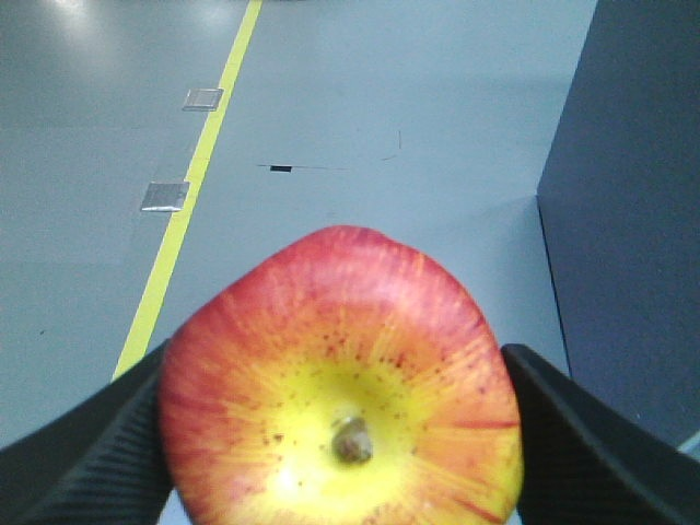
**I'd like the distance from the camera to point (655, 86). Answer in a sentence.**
From the viewpoint of this photo, point (655, 86) is 0.82 m away.

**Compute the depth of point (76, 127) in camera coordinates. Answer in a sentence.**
Measured from the camera, point (76, 127) is 1.78 m away.

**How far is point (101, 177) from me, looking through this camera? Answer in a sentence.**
Along the camera's viewing axis, point (101, 177) is 1.62 m out.

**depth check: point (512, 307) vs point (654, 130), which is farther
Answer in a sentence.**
Between point (512, 307) and point (654, 130), the greater distance from the camera belongs to point (512, 307).

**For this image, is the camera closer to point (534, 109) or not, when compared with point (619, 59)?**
No

